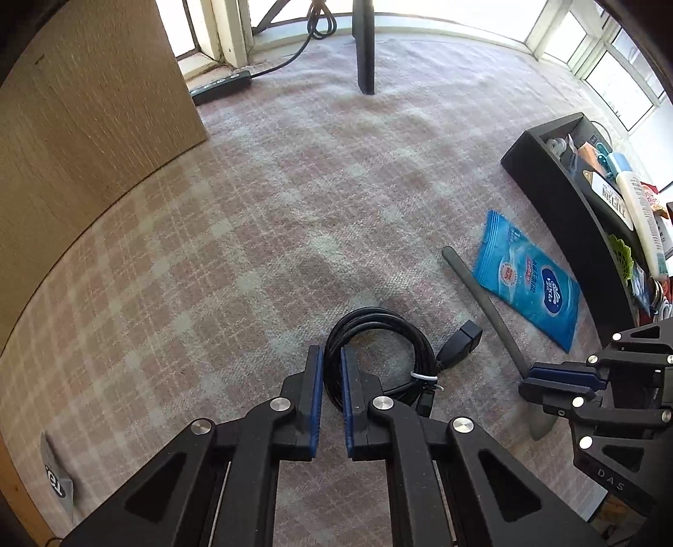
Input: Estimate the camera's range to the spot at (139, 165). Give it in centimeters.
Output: Roughly 16.4 cm.
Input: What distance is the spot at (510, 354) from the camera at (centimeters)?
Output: 14.6 cm, roughly.
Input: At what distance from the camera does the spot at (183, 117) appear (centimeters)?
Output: The spot at (183, 117) sits about 16.2 cm away.
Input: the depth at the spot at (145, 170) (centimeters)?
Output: Depth: 17.3 cm.
